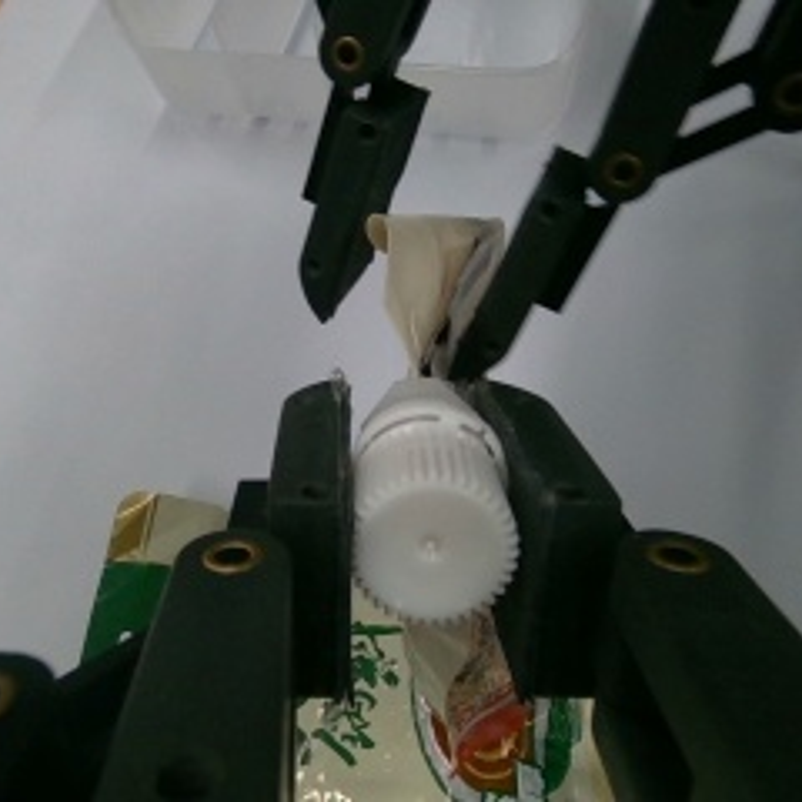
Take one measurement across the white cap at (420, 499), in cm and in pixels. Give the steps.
Actual size ≈ 1.7 cm
Edges: (355, 499), (506, 499)
Size in pixels = 506 − 355 = 151 px
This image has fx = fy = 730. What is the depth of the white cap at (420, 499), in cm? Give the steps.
Distance from the camera = focal length × actual size / size in pixels = 730 × 1.7 / 151 = 8.2 cm
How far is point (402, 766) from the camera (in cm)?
22.2
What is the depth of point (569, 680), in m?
0.081
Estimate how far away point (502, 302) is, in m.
0.114
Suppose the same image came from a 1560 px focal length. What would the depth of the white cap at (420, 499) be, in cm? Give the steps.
Distance from the camera = focal length × actual size / size in pixels = 1560 × 1.7 / 151 = 17.6 cm
